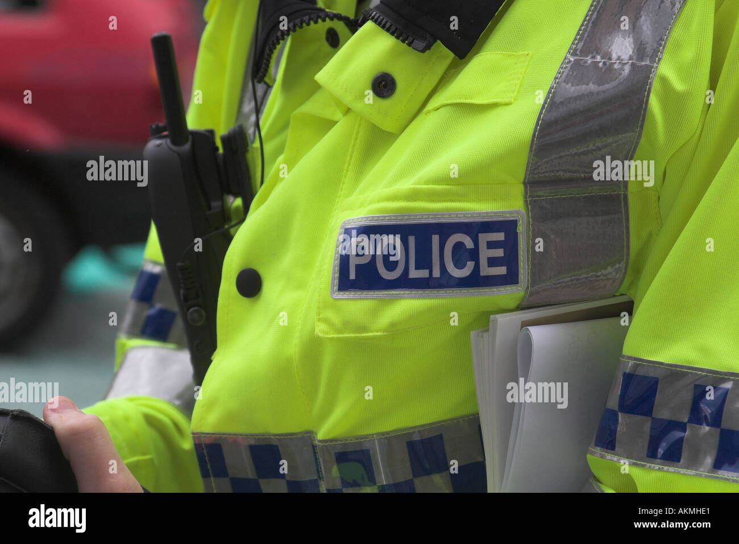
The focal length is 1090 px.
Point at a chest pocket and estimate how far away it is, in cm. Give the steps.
Location: (423, 259)
Edges: (317, 293), (525, 225)
Apparent span = √((525 - 317)² + (293 - 225)²) = 219 px
True span ≈ 14.9 cm
Distance from the camera = focal length · true span / apparent span = 1090 · 14.9 / 219 = 74.2 cm
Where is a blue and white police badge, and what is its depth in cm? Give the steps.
Location: (430, 255)
Edges: (334, 261), (523, 249)
Apparent span = √((523 - 334)² + (261 - 249)²) = 189 px
True span ≈ 12.9 cm
Distance from the camera = focal length · true span / apparent span = 1090 · 12.9 / 189 = 74.4 cm
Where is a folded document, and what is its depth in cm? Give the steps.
Location: (546, 391)
Edges: (511, 490), (575, 303)
Apparent span = √((575 - 511)² + (490 - 303)²) = 198 px
True span ≈ 13.5 cm
Distance from the camera = focal length · true span / apparent span = 1090 · 13.5 / 198 = 74.3 cm
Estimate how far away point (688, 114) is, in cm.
69.4
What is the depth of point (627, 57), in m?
0.71
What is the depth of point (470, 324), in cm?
75.9
